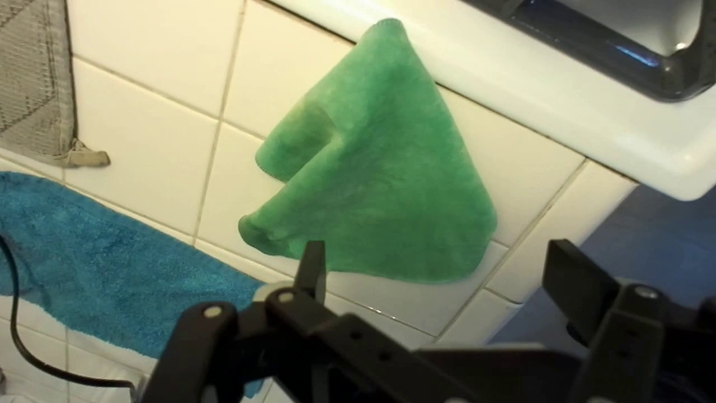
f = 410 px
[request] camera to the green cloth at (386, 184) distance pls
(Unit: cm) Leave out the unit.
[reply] 27.9
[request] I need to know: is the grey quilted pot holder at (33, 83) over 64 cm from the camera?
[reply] no
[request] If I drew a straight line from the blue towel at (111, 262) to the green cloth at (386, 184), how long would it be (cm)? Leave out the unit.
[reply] 25.4
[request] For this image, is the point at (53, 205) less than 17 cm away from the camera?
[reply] no
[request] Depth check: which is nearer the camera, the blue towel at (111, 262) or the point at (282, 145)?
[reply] point at (282, 145)
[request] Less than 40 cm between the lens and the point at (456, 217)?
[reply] yes
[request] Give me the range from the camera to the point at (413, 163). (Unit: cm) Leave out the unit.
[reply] 26.4
